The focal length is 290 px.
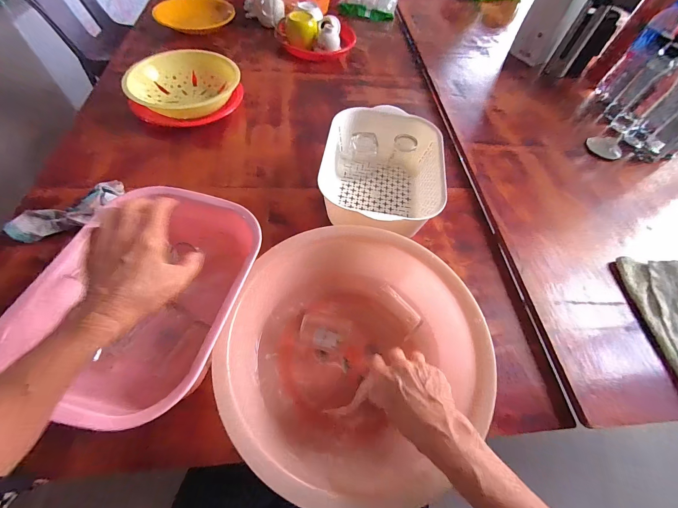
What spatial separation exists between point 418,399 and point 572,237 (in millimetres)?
514

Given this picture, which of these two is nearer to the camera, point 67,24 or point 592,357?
point 592,357

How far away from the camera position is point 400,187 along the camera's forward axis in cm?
64.4

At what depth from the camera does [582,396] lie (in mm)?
419

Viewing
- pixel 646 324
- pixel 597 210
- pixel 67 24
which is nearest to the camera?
pixel 646 324

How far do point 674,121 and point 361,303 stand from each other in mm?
857

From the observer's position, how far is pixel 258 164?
2.143ft

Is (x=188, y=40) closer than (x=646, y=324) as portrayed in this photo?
No

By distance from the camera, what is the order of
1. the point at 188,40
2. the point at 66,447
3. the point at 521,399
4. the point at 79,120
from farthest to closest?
the point at 188,40, the point at 79,120, the point at 521,399, the point at 66,447

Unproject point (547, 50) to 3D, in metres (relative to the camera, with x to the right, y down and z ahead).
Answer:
(0.634, -0.618, 0.893)

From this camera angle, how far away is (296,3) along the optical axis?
3.029 ft

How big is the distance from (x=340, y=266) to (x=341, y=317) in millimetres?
82

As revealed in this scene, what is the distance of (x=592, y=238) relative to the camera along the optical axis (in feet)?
1.908

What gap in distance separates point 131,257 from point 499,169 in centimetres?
72.4

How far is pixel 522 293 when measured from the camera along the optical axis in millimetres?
518

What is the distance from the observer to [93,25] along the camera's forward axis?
4.220 ft

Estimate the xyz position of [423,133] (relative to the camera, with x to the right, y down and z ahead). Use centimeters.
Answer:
(17.7, -25.2, 61.3)

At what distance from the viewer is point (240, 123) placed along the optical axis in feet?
2.371

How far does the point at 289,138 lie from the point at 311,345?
49.8cm

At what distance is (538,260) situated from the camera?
544 mm

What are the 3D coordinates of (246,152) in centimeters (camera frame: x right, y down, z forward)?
(-21.3, -23.2, 67.1)

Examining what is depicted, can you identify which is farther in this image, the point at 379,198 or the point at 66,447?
the point at 379,198

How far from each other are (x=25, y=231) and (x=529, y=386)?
0.875 metres
